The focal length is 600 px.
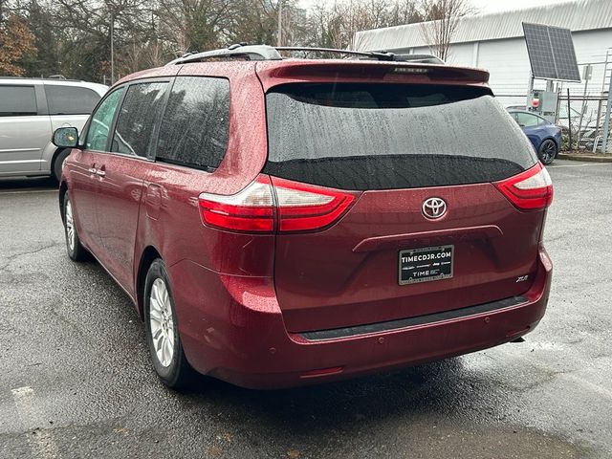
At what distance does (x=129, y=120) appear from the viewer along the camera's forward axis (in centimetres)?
415

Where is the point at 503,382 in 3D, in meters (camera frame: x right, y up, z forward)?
(1.16, -0.90, 3.56)

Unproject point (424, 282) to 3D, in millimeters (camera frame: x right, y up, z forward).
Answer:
(553, -248, 2830)

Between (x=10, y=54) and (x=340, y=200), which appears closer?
(x=340, y=200)

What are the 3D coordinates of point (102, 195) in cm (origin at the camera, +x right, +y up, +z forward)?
(-147, 25, 437)

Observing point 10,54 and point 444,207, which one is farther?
point 10,54

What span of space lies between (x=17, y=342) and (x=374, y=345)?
8.46 ft

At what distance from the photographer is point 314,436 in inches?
116

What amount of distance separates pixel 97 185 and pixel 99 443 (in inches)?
86.9

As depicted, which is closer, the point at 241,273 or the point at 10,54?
the point at 241,273

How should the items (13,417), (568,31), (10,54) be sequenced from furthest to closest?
1. (10,54)
2. (568,31)
3. (13,417)

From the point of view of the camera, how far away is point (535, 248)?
10.4ft

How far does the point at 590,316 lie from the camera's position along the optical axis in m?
4.73

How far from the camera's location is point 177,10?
127 feet

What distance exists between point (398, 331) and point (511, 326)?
2.33 ft

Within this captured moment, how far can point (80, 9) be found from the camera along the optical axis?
40.1 metres

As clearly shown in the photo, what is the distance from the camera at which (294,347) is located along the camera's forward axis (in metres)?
2.59

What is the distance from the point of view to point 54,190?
34.7ft

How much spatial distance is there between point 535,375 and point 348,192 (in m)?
1.93

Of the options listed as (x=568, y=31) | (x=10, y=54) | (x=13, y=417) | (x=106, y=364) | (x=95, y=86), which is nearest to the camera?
(x=13, y=417)

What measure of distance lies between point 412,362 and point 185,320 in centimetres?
111

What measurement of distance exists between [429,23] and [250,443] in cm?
3083

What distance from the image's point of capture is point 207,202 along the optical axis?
8.77ft
